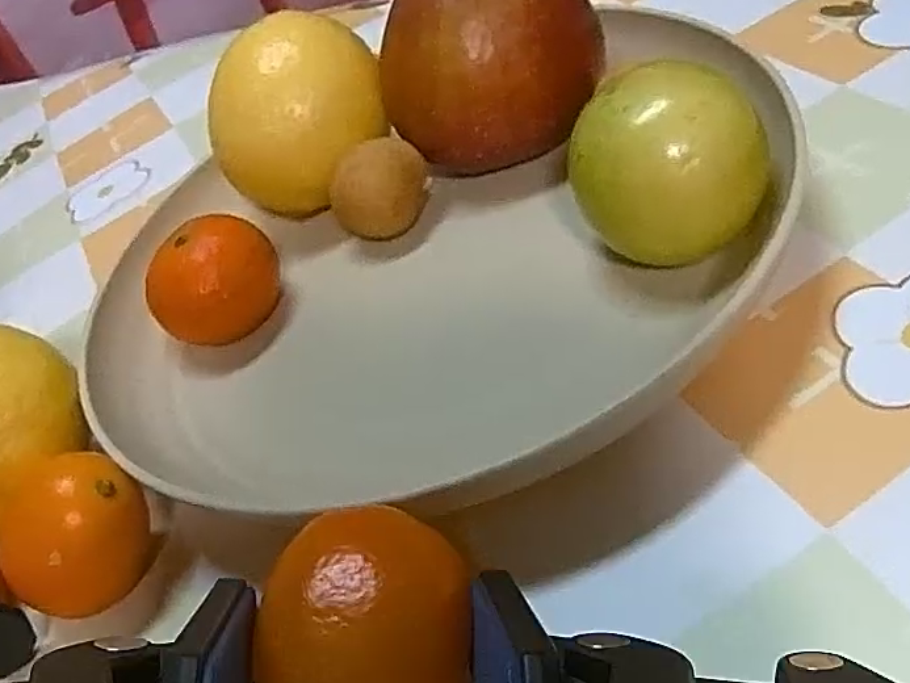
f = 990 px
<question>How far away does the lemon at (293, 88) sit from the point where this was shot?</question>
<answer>About 276 millimetres from the camera.</answer>
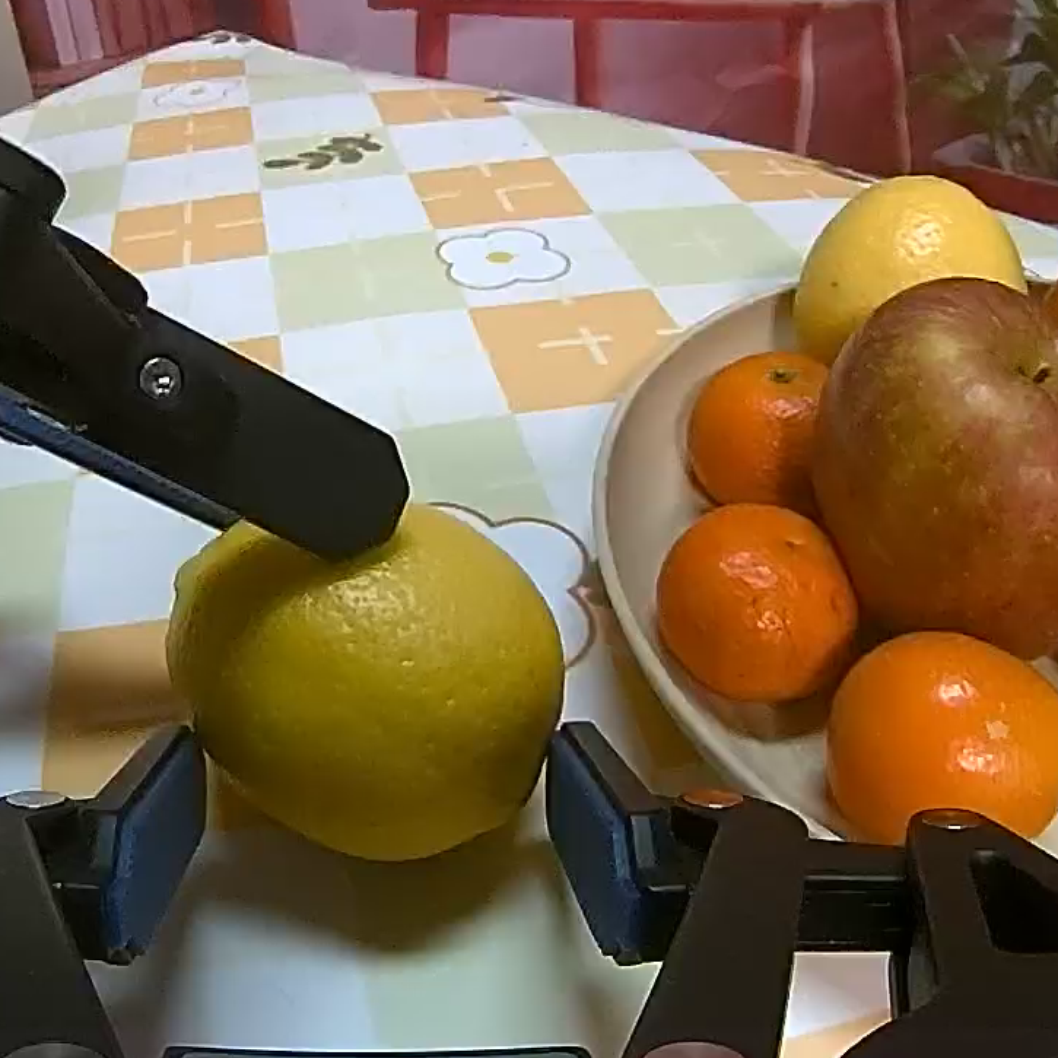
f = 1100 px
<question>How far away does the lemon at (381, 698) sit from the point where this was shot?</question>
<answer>About 127 millimetres from the camera.</answer>
